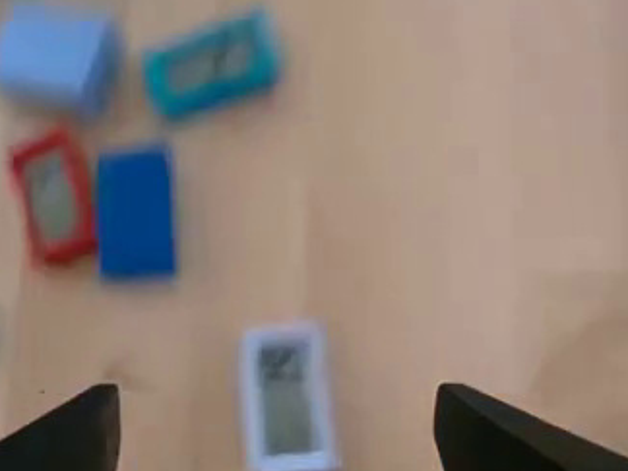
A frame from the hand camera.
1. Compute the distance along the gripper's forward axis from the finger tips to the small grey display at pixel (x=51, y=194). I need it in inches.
8.3 in
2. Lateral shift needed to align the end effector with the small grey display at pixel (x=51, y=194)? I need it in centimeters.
9.7 cm to the left
